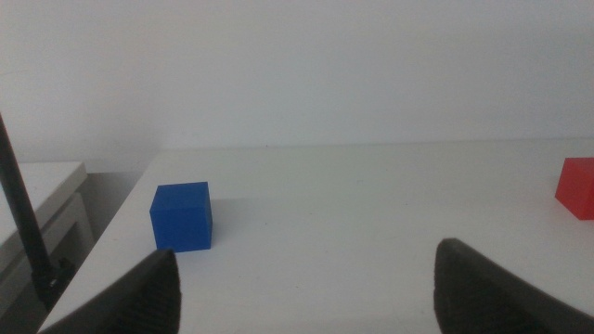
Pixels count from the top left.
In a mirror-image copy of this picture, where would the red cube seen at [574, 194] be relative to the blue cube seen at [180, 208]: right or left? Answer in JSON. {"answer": "left"}
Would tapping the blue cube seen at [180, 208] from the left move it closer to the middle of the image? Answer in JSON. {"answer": "yes"}
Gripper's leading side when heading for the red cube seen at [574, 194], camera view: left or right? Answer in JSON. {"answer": "right"}
